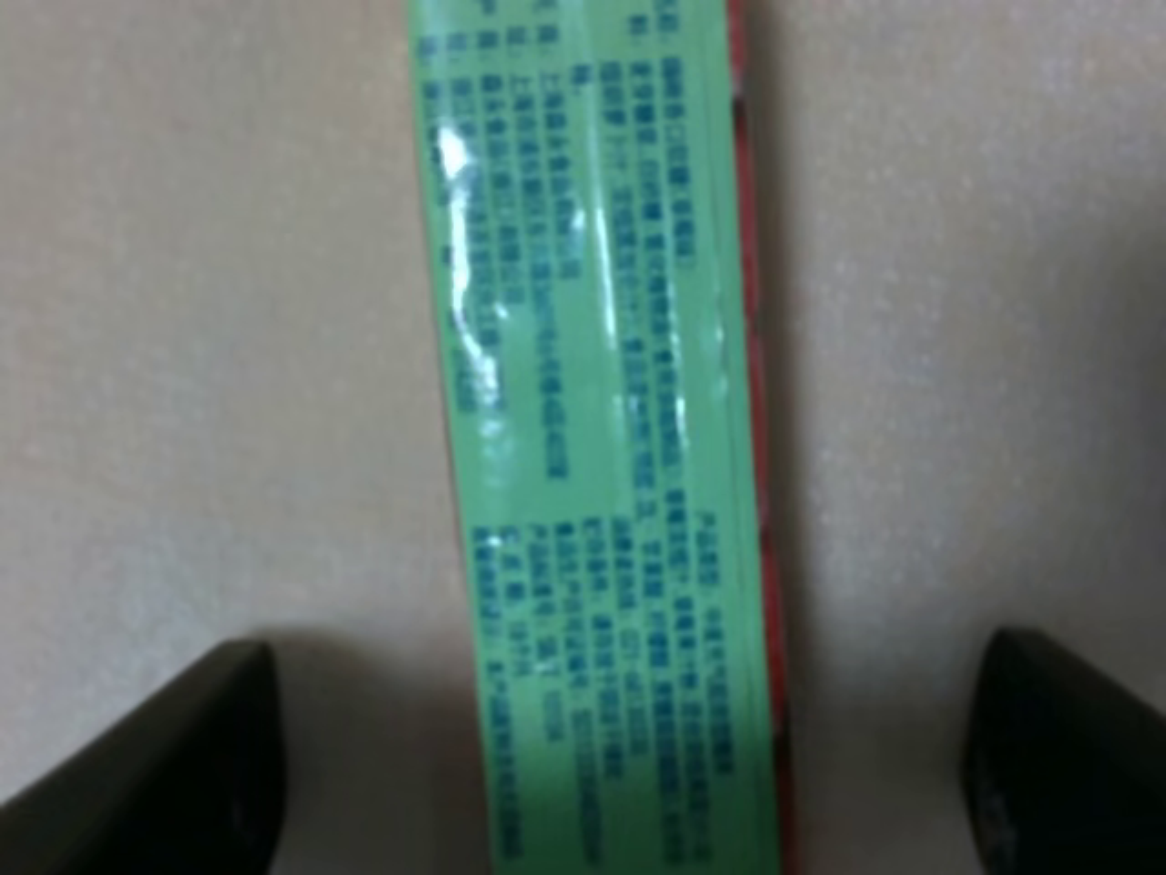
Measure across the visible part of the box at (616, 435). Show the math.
True size ≈ 3.0 cm
Endpoints: (450, 447), (764, 425)
Size in pixels = √((764 − 450)² + (447 − 425)²) = 315 px
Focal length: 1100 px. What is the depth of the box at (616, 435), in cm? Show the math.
Distance = focal length × true size / size in pixels = 1100 × 3.0 / 315 = 10.5 cm
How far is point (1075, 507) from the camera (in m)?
0.121
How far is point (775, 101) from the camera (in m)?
0.116
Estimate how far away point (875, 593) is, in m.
0.123
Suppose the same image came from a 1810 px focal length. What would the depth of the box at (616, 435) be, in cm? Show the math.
Distance = focal length × true size / size in pixels = 1810 × 3.0 / 315 = 17.2 cm
